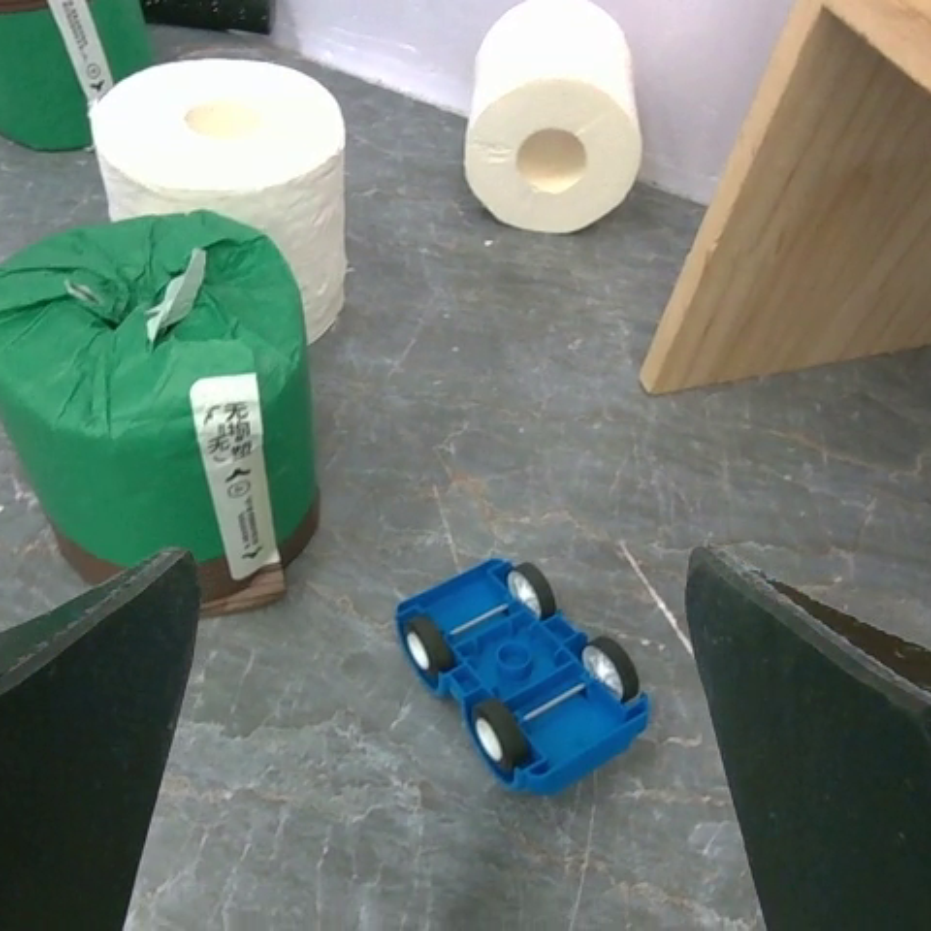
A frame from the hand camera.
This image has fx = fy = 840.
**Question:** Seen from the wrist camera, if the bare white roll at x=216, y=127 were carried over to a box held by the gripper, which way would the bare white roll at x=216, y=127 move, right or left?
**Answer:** right

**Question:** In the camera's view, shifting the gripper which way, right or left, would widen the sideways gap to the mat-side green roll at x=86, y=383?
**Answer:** right

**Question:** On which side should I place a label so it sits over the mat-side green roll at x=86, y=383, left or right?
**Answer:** left

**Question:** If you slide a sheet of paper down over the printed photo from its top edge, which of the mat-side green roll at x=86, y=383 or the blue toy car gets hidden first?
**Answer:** the mat-side green roll

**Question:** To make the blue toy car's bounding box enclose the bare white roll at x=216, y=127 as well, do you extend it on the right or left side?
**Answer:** left

